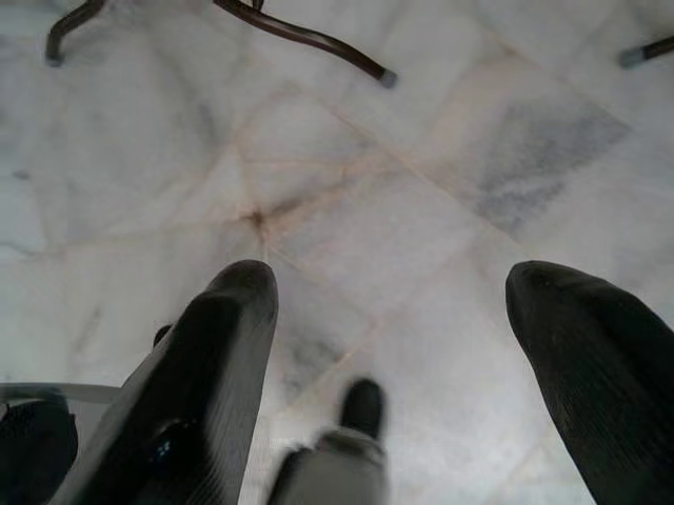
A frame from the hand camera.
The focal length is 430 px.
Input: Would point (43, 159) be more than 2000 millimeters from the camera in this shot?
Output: no
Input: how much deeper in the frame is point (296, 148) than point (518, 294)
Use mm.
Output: 627 millimeters
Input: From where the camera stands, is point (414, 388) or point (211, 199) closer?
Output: point (414, 388)
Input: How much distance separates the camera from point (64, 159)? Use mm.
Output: 840 millimeters
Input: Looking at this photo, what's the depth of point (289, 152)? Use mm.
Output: 724 millimeters
